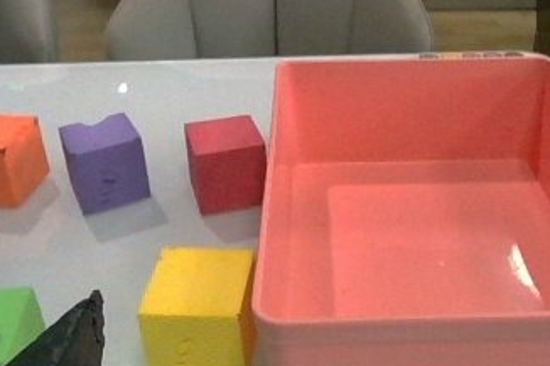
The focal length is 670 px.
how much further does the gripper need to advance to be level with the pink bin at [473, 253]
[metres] Around 0.339 metres forward.
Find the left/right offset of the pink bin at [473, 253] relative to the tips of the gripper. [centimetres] 12.6 centimetres to the right, more or less.
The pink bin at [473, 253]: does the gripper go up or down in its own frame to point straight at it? It's down in the gripper's frame.
